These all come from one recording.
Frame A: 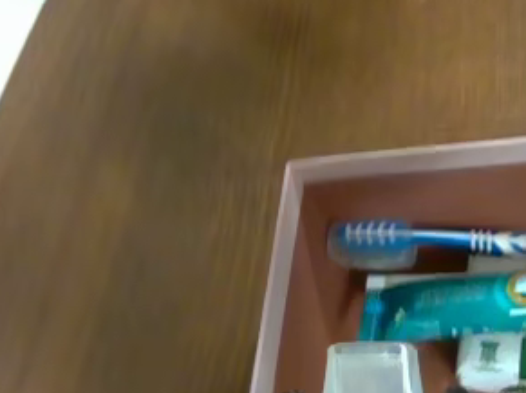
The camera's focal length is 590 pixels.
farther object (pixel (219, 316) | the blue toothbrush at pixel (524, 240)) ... pixel (219, 316)
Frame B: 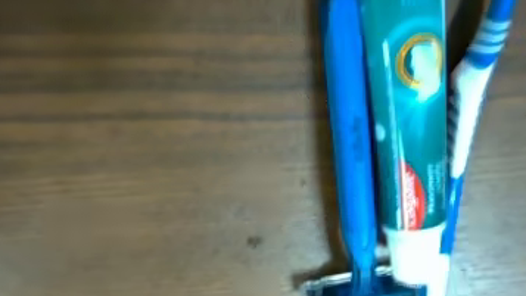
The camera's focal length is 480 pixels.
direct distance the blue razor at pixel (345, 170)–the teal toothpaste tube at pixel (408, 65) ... 3.8 centimetres
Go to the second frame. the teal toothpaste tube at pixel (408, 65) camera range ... 14.5 centimetres
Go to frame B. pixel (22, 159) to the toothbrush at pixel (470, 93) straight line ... 14.8 centimetres
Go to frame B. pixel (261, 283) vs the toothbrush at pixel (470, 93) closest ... the toothbrush at pixel (470, 93)
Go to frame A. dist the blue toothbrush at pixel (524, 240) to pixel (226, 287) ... 15.8 centimetres
